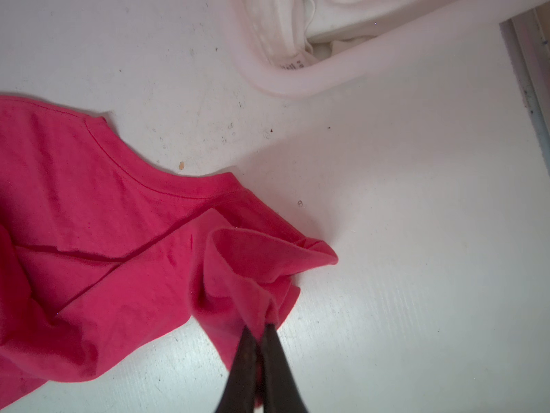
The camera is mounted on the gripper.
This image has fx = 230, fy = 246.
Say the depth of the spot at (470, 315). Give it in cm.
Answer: 21.9cm
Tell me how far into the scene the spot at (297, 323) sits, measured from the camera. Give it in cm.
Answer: 22.7cm
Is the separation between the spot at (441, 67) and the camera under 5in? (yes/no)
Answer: no
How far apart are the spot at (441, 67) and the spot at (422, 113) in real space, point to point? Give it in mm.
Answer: 42mm
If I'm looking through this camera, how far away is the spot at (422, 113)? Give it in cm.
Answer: 22.1cm
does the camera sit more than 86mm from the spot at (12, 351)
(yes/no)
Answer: yes
